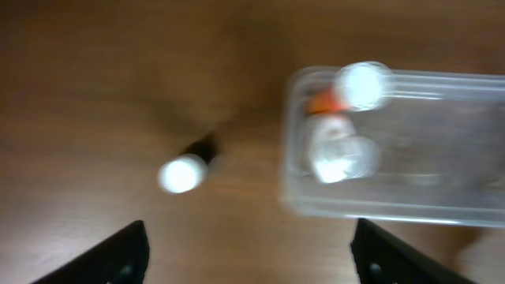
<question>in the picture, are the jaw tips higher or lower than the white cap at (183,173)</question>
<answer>lower</answer>
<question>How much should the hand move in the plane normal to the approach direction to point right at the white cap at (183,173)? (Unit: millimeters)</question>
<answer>58 mm to the left, 46 mm down</answer>
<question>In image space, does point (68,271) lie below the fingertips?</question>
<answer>yes</answer>
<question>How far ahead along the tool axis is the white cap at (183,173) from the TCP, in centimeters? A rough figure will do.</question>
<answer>11 cm</answer>
